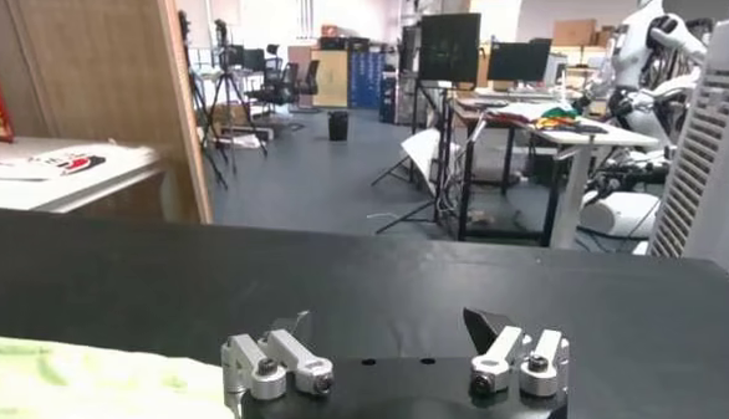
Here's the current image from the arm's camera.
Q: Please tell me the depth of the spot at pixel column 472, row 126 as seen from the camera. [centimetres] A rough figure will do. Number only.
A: 219
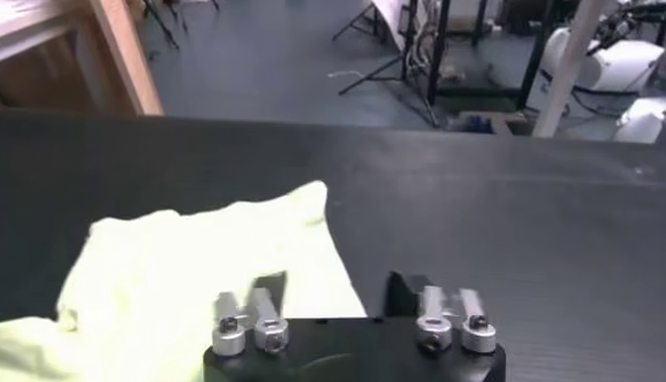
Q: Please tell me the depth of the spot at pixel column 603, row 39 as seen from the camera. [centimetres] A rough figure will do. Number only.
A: 146
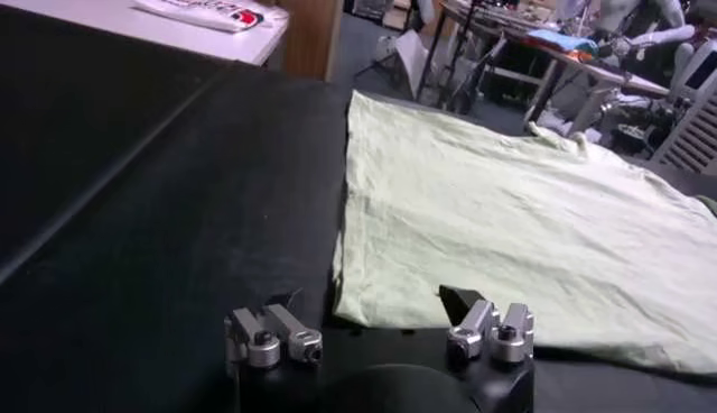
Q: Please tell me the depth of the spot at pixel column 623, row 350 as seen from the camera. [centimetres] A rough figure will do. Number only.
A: 27
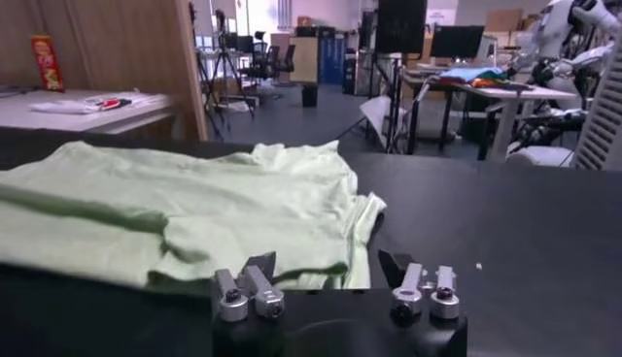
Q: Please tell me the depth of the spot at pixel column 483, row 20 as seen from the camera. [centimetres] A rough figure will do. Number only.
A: 621
